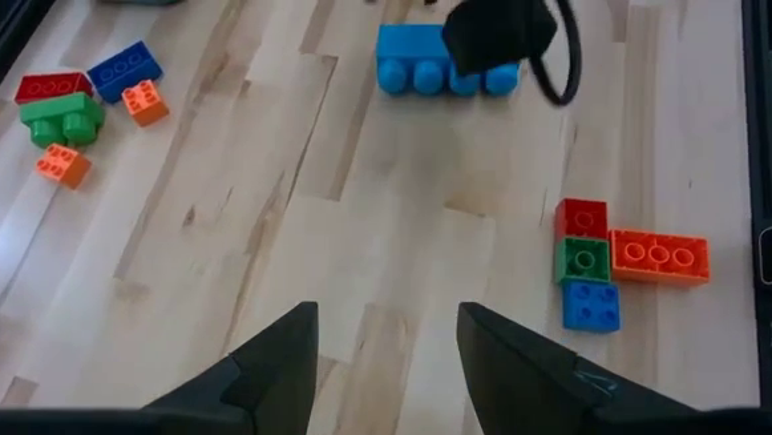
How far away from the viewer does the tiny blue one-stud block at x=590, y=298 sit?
Around 30.1 centimetres.
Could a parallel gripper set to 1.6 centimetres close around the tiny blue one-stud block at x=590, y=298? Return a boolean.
False
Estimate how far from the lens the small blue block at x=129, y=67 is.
Around 43.2 centimetres.
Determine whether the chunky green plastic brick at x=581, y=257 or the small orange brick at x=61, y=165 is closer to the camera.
The chunky green plastic brick.
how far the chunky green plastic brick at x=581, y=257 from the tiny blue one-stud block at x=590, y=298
Around 3.1 centimetres.
